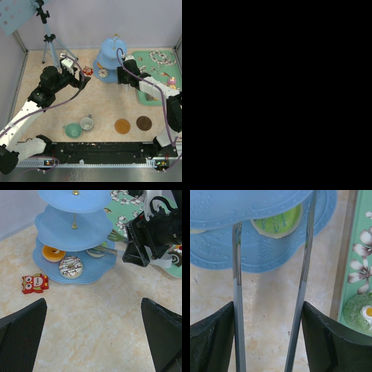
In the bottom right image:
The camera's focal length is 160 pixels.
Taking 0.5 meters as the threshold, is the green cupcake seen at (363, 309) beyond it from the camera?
no
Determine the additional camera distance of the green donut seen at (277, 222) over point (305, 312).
0.072 meters
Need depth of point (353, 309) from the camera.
0.219 meters
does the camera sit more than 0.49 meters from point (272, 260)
no
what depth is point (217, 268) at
0.214 meters
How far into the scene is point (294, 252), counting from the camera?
0.216 meters
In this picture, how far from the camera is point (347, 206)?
0.234 meters
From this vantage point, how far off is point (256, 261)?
0.221 meters
